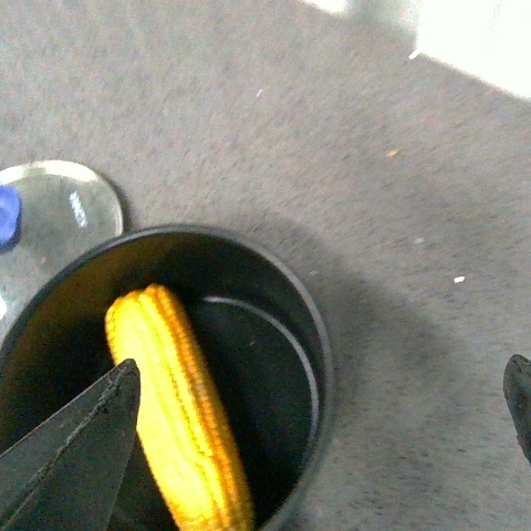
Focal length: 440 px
Q: From the camera's view, to catch the lid at (x=37, y=215) before it topples sideways into the corn at (x=185, y=434), put the support on its right or left side?
(A) left (B) right
A: B
Q: Splitting the photo down the middle, which half would be wrong to throw away if the lid at (x=37, y=215) is needed, right or left?
(A) left (B) right
A: A
Q: Stitching this image onto the right end of a panorama, would the corn at (x=185, y=434) sit nearer the stitch line than the far edge?
(A) no (B) yes
A: B
Q: Which of the corn at (x=185, y=434) or the lid at (x=37, y=215) would a ball rolled straight from the camera at constant speed take longer to hit, if aimed at each in turn?
(A) the corn (B) the lid
A: B
Q: When rendering a z-buffer whose values increase with distance from the camera, which has the smaller value, the corn at (x=185, y=434) or the lid at (x=37, y=215)?
(A) the corn (B) the lid
A: A
